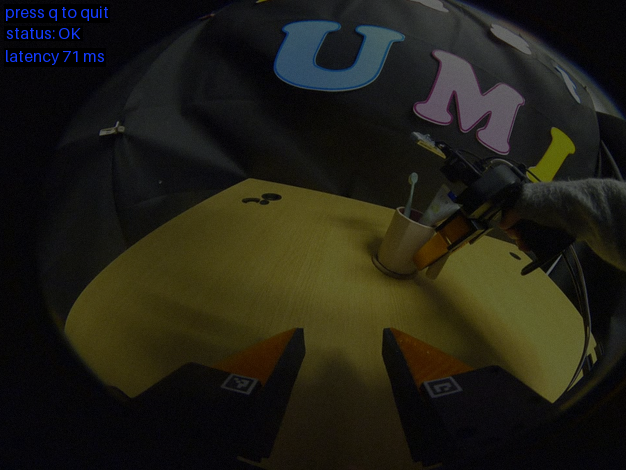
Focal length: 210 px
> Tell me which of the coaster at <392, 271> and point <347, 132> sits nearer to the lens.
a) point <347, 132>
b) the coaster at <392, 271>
b)
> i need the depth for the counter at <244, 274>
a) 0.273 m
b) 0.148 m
a)
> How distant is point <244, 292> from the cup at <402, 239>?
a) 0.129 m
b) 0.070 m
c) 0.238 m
c)
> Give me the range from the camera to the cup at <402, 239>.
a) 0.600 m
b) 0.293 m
b)
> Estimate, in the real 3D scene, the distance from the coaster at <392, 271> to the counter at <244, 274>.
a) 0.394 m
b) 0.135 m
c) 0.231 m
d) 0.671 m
c)
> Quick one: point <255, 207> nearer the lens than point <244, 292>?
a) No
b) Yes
a)
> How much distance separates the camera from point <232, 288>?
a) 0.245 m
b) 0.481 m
a)
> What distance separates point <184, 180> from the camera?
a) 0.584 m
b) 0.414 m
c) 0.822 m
a)
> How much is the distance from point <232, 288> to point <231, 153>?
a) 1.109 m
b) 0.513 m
b)
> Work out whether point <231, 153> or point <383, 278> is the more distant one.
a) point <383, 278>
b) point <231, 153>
b)
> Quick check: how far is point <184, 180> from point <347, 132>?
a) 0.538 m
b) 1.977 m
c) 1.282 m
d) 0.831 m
a)
